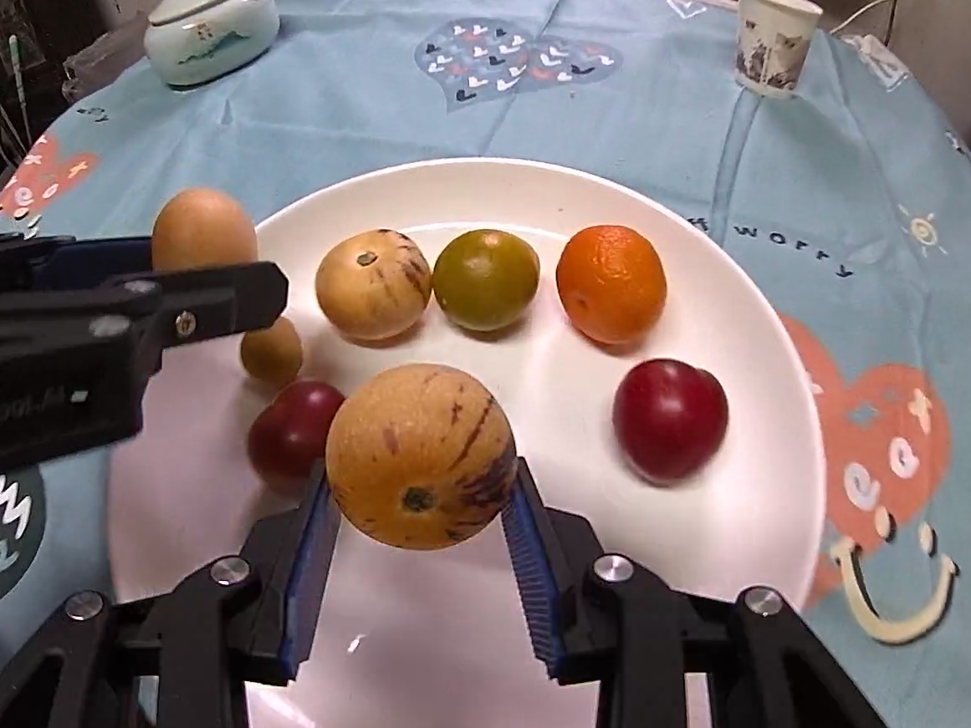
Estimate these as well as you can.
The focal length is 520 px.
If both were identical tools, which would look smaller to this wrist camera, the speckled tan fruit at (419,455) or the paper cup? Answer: the paper cup
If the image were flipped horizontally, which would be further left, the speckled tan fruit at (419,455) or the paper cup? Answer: the paper cup
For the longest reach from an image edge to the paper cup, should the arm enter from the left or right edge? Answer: left
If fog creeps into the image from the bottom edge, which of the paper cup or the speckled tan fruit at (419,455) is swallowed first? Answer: the speckled tan fruit
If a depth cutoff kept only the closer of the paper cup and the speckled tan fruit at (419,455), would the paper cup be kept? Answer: no
